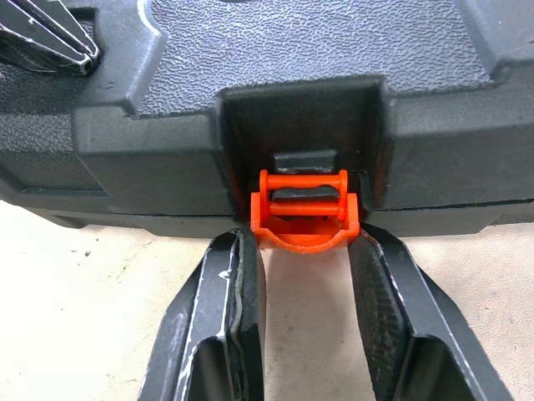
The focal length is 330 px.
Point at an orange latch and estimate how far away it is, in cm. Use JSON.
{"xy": [312, 227], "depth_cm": 9.3}
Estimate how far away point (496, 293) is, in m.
0.095
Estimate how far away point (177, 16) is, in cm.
8.6
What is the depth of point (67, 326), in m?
0.106
